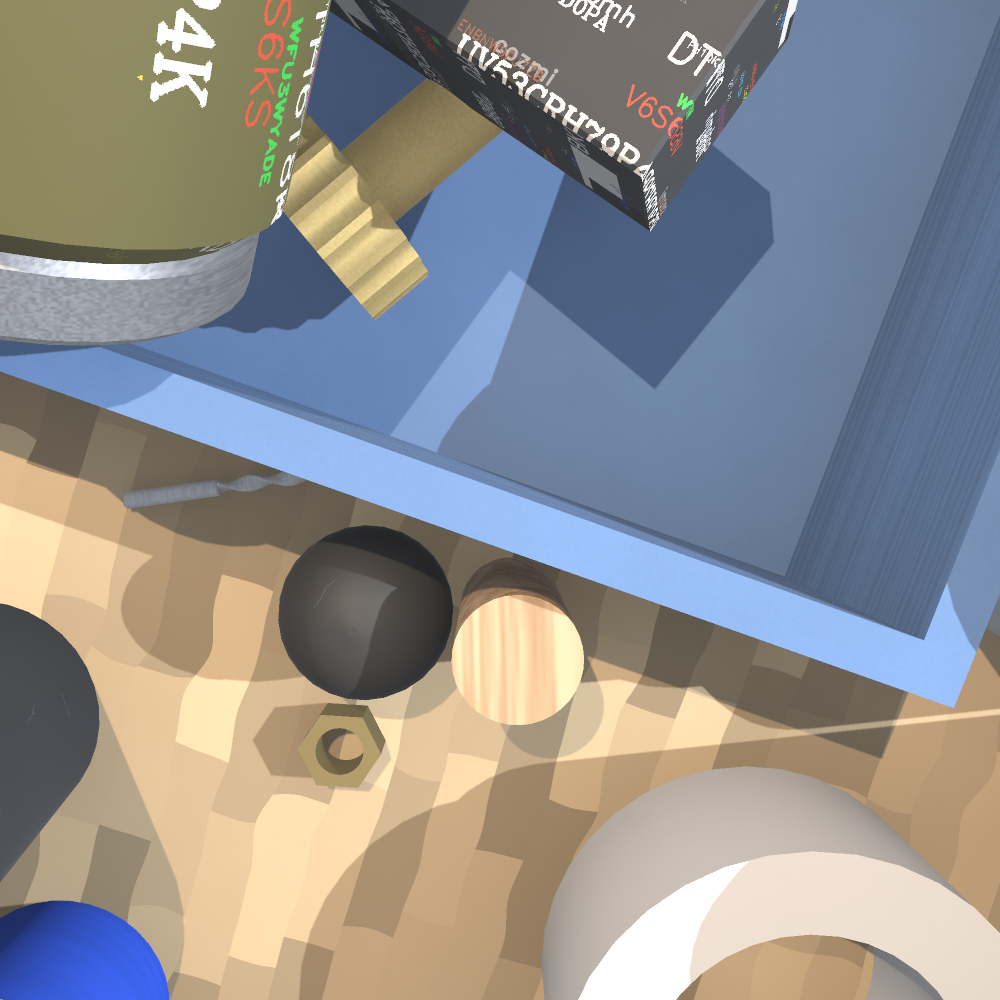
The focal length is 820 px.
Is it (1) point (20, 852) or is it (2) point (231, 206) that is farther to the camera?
(1) point (20, 852)

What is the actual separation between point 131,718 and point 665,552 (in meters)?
0.161

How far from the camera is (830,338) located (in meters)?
0.220

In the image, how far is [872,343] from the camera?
0.220 m

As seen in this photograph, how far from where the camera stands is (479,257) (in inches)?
8.55

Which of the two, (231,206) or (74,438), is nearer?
(231,206)

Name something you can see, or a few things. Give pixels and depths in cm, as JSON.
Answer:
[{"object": "ball", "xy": [365, 612], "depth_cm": 18.4}, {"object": "cylinder", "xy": [515, 644], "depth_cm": 17.2}]

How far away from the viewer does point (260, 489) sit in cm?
22.4

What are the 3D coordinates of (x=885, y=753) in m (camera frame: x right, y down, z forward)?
(0.108, 0.071, 0.231)

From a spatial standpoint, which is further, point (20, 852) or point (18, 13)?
point (20, 852)

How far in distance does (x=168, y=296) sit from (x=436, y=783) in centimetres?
15.2

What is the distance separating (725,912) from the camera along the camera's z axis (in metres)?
0.184

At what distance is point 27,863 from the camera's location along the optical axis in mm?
230

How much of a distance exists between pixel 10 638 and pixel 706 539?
0.588 ft

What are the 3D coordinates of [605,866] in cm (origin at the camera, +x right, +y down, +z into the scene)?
(2.7, 9.5, 21.3)

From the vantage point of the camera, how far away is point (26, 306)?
12.2 centimetres

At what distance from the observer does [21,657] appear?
0.199 meters

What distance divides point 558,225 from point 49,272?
0.132 metres
